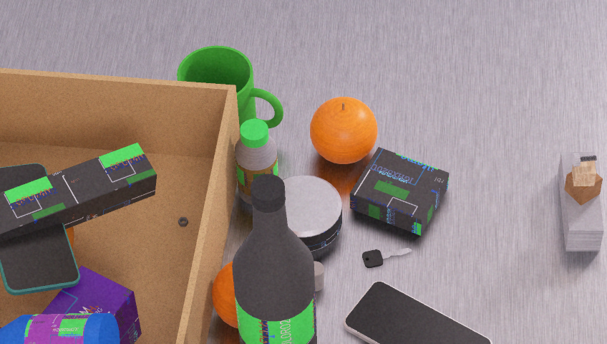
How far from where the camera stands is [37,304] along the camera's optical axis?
1.69 m

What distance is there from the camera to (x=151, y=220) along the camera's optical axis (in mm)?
1757

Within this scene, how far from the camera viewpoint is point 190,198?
1.77 meters

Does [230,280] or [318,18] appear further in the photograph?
[318,18]

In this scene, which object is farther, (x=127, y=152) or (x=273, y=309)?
(x=127, y=152)

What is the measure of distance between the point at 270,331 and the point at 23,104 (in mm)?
450

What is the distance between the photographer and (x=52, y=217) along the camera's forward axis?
1.63 metres

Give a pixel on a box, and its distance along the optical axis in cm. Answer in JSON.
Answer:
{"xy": [399, 190], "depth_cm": 174.1}

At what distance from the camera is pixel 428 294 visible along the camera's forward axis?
1688mm

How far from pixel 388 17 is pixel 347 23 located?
0.05 metres

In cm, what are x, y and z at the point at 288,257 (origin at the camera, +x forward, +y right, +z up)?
(145.0, -1.3, -7.7)

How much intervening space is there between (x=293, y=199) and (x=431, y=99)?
0.776 ft

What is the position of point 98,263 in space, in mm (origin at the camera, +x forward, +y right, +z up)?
(1722, -219, -98)

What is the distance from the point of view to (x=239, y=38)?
6.340 ft

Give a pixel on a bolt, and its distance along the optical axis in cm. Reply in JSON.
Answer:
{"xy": [579, 159], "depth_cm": 167.3}

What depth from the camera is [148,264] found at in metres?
1.72

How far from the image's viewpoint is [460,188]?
1.78 meters

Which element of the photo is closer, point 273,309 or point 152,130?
point 273,309

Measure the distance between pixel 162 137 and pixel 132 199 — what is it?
0.13 meters
